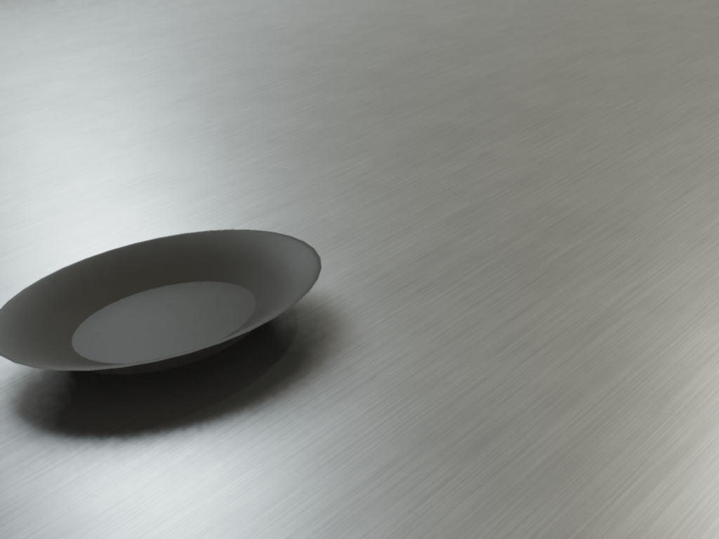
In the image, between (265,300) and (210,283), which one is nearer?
(265,300)

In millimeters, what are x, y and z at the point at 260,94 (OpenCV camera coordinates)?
(-96, -169, 998)

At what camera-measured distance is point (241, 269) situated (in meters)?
0.545

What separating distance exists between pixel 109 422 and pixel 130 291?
0.432ft

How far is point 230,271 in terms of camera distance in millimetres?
547

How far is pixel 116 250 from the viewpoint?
0.569m

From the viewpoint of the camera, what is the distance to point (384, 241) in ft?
1.886

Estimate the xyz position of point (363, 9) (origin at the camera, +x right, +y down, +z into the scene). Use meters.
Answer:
(0.005, -0.358, 1.424)

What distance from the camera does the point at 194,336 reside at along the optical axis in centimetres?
48.5

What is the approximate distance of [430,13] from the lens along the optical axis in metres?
1.301

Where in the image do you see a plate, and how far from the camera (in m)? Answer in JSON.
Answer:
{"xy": [156, 302], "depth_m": 0.532}

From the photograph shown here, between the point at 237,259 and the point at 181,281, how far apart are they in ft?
0.106

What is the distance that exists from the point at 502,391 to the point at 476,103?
1.545 ft

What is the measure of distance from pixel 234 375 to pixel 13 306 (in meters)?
0.138

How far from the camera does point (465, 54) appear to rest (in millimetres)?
1028

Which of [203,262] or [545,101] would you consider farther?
[545,101]

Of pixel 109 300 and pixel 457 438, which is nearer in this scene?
pixel 457 438

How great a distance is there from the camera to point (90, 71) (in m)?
1.278
